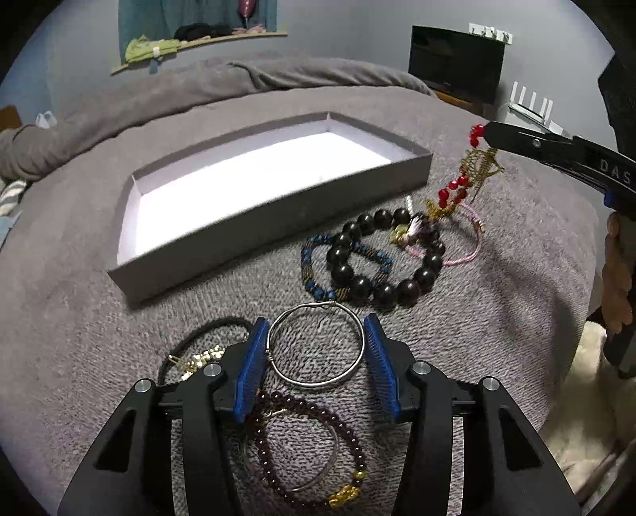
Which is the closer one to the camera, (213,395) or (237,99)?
(213,395)

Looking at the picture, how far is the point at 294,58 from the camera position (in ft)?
2.105

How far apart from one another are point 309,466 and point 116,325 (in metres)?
0.146

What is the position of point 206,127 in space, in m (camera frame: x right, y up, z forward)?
(-0.228, 0.276, 0.407)

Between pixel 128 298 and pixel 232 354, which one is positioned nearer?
pixel 232 354

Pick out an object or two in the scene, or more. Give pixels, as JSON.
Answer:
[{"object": "silver bangle", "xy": [318, 381]}, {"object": "pink cord bracelet", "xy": [465, 246]}, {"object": "dark red bead bracelet", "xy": [349, 437]}, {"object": "blue braided bracelet", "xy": [314, 274]}, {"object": "black bead bracelet", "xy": [381, 258]}]

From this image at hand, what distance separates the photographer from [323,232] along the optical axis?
0.181 m

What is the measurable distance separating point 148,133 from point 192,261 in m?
0.542

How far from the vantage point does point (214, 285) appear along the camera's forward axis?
0.148m

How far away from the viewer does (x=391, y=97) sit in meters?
0.593

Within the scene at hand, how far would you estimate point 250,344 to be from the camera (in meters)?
0.095

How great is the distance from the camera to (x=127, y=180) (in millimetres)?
207

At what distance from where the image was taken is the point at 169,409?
0.059m

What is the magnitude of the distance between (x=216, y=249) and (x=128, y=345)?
0.086 m

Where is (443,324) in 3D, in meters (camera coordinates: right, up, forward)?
(0.074, -0.037, 0.129)

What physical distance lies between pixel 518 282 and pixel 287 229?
201mm

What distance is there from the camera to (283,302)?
0.455 ft

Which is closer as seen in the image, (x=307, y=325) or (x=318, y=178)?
(x=307, y=325)
